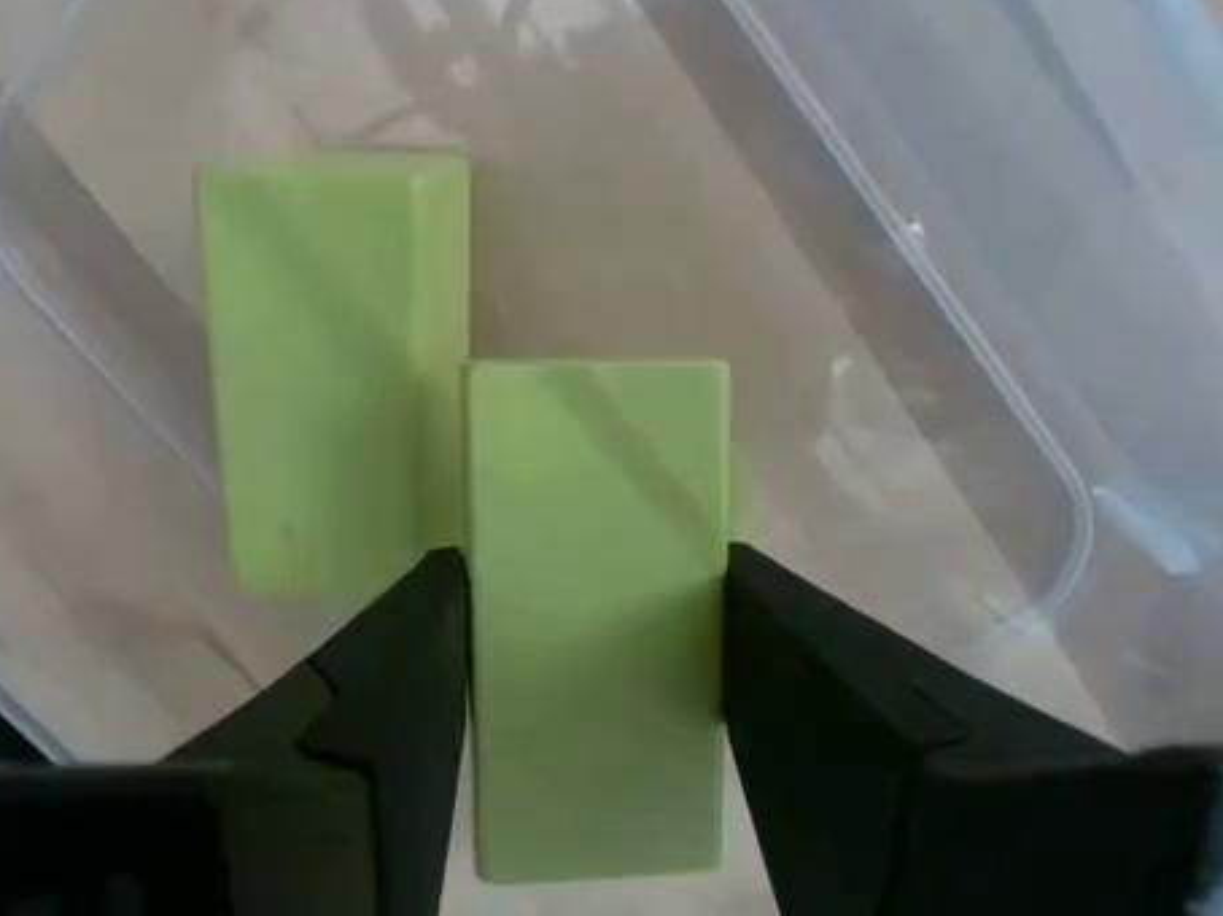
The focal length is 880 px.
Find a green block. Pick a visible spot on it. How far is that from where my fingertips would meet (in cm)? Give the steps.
Where the fingertips would meet: pixel (595, 582), depth ≈ 10.9 cm
Green block: pixel (335, 233), depth ≈ 10.9 cm
Ahead = object depth - fingertip depth = 10.9 - 10.9 = 0.0 cm
Right of the fingertips ≈ -3.2 cm
Down from the fingertips ≈ -4.4 cm
Straight-line distance = sqrt(ahead^2 + right^2 + down^2) = sqrt(0.0^2 + (-3.2)^2 + (-4.4)^2) = 5.4 cm
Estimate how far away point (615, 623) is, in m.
0.096
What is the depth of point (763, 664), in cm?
8.4
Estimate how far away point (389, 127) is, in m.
0.136
